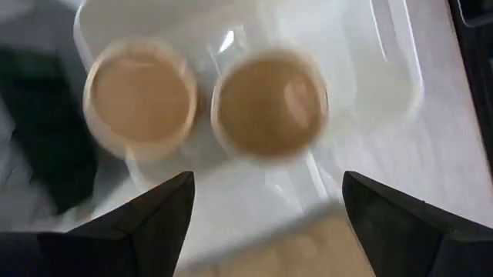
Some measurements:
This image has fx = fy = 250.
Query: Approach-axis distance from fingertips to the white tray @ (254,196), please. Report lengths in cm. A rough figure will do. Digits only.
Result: 12
